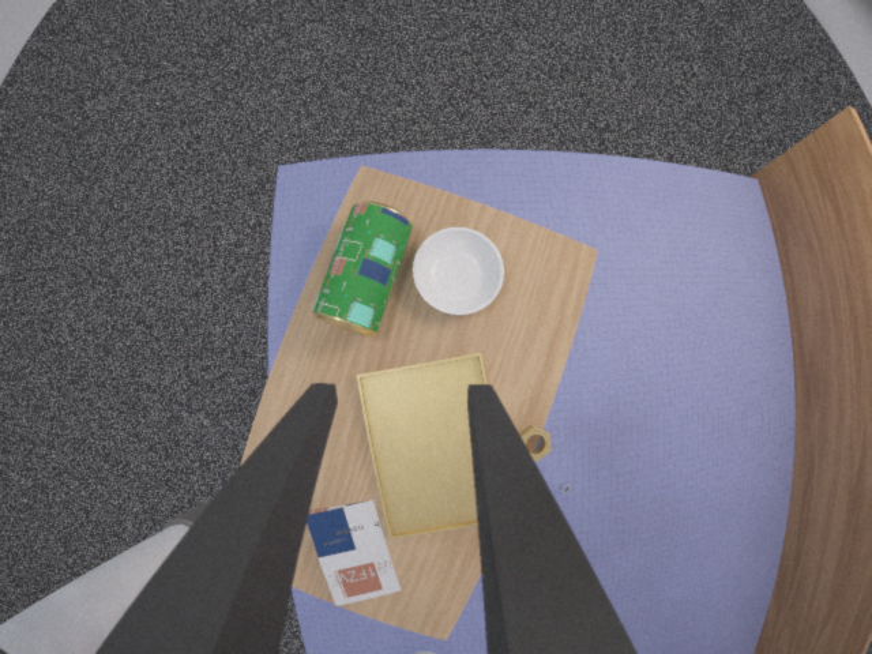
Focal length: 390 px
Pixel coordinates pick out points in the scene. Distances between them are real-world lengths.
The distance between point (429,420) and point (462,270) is 15.9 centimetres.
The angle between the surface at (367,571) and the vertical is 76°.
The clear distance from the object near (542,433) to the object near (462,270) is 12.9 centimetres.
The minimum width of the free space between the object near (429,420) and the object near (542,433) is 2.1 centimetres.
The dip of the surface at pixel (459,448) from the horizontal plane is 0°.
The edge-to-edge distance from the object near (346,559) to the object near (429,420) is 0.8 centimetres.
